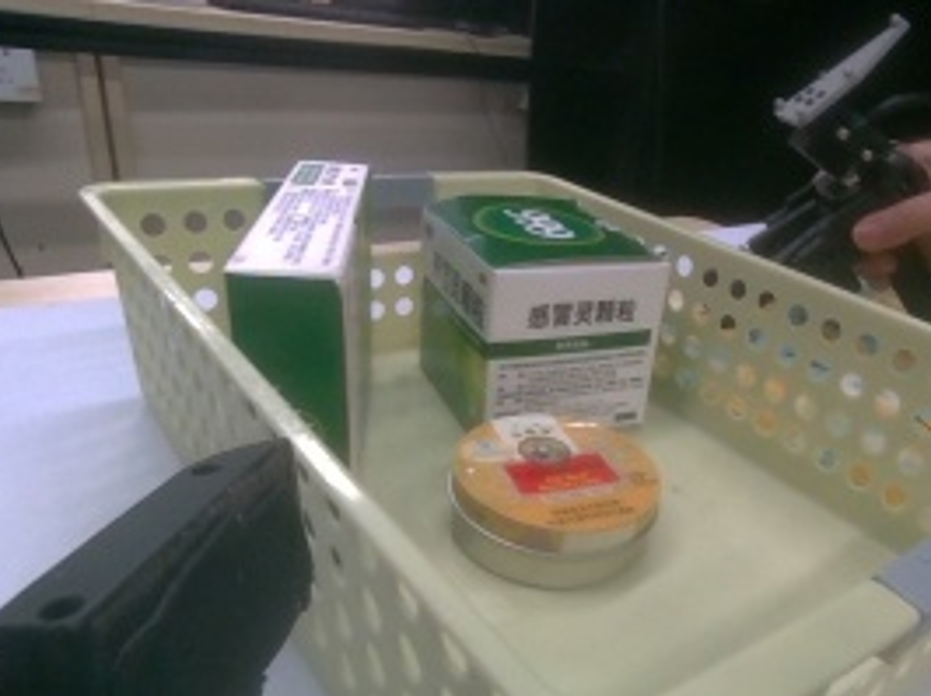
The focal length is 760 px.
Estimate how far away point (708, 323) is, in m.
0.324
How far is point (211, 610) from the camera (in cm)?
6.9
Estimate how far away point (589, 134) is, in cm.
156.7
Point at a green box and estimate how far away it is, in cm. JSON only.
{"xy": [537, 306], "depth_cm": 28.2}
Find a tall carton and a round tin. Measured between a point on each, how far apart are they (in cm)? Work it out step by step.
Tall carton: at (309, 295), depth ≈ 19.3 cm
Round tin: at (551, 501), depth ≈ 23.9 cm
Difference in the image plane ≈ 8.3 cm
Depth difference = 23.9 − 19.3 = 4.6 cm
Total distance = √(difference in the image plane² + depth difference²) = √(8.3² + 4.6²) = 9.5 cm
